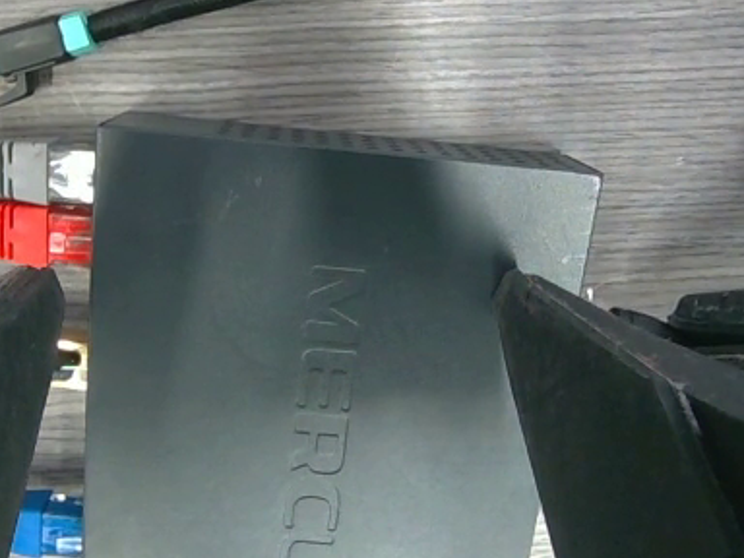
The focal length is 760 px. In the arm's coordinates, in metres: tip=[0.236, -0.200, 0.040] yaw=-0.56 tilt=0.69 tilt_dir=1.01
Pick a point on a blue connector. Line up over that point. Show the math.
Blue connector: pixel (51, 518)
Going straight down, the gripper lands at: (279, 290)
Gap right in the picture ≈ -0.053 m
Gap up in the picture ≈ -0.059 m
Picture right, in the arm's axes = (cos(yaw), sin(yaw)) = (cos(-0.56), sin(-0.56)) = (0.847, -0.531)
Picture up, in the arm's axes = (-sin(yaw), cos(yaw)) = (0.531, 0.847)
Move = gap right · picture right + gap up · picture up = -0.053 · (0.847, -0.531) + (-0.059) · (0.531, 0.847) = (-0.076, -0.022) m
Target = tip + move = (0.236, -0.200) + (-0.076, -0.022) = (0.160, -0.222) m
Length of the move = √((-0.076)² + (-0.022)²) = 0.079 m
Lined up already (within 0.02 m)? 0.079 ≥ 0.02, so no
